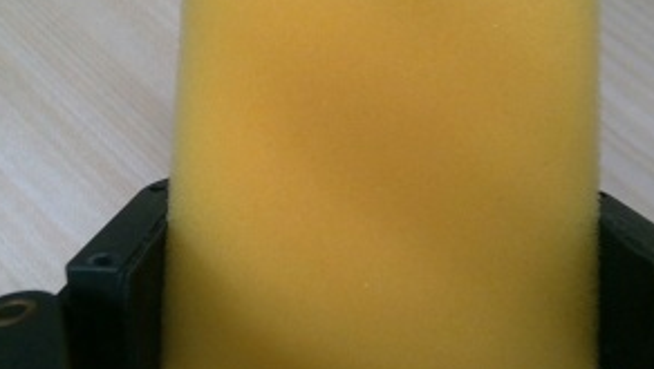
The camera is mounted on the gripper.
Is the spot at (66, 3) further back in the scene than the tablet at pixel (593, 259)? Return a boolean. not in the image
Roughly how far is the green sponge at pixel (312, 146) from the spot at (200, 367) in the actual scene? green sponge not visible
